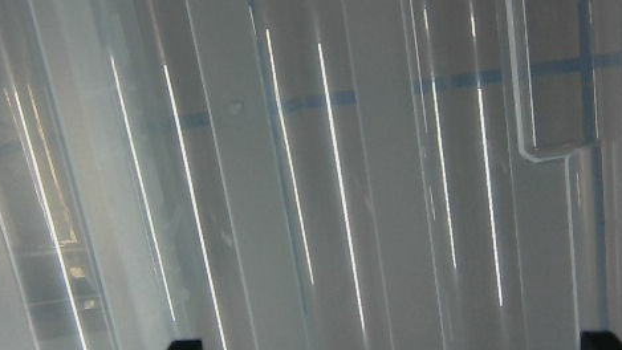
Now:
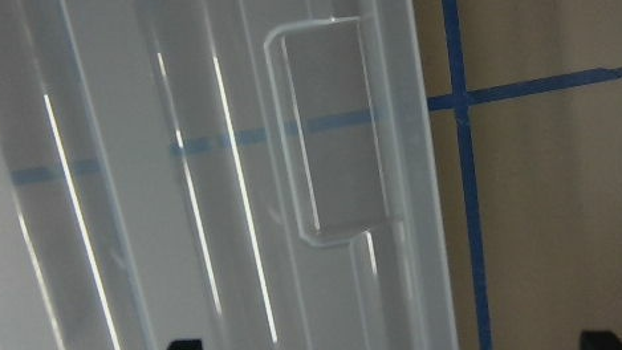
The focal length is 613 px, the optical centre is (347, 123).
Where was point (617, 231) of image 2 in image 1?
out of view
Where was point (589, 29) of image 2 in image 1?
out of view
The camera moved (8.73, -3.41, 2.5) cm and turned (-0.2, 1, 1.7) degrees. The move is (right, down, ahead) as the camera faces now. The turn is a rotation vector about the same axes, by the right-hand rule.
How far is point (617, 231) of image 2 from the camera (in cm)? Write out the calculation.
Match in image 1: out of view, so can't triangulate
Estimated depth ≈ 46.0 cm
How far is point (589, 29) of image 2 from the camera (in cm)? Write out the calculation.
Match in image 1: out of view, so can't triangulate
Estimated depth ≈ 42.3 cm
